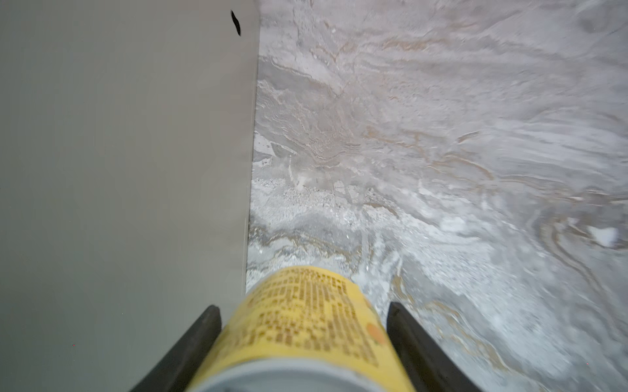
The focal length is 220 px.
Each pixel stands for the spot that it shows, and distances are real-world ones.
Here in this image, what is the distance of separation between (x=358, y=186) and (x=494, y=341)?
0.191 metres

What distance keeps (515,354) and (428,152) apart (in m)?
0.200

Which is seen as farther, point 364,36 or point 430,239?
point 364,36

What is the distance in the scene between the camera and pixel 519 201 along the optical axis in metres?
0.227

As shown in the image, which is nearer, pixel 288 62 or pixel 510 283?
pixel 510 283

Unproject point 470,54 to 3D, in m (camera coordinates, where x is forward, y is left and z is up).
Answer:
(0.258, -0.203, 0.153)

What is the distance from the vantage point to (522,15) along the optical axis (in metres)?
0.255

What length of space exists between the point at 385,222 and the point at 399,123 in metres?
0.112

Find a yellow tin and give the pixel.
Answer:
(306, 322)

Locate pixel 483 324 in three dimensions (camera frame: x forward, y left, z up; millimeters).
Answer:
(216, -183, -122)

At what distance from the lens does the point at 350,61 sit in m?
0.283

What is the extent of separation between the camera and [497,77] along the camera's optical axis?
0.249m

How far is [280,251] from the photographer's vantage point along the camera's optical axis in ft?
0.852

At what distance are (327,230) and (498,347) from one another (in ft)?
0.632

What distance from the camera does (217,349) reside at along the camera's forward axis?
0.062 meters

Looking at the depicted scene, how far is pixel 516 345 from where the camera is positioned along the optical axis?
209 millimetres

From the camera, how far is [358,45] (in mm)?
284

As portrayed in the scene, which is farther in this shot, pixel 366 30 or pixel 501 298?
pixel 366 30
